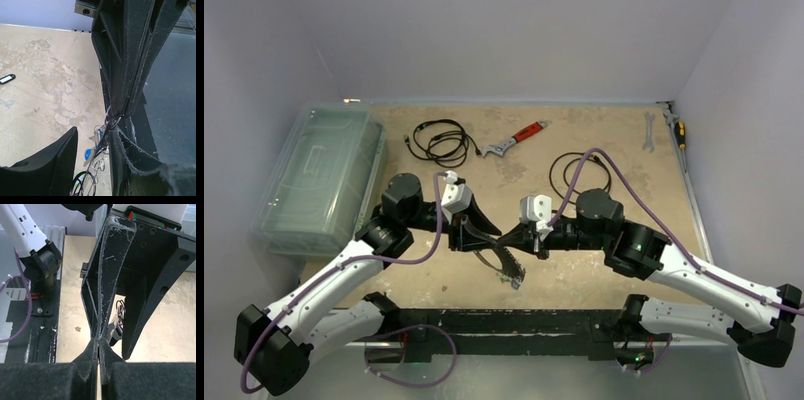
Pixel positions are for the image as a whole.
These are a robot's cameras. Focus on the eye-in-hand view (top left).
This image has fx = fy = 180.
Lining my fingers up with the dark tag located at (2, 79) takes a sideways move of 269 mm left.
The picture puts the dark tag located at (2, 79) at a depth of 472 mm.
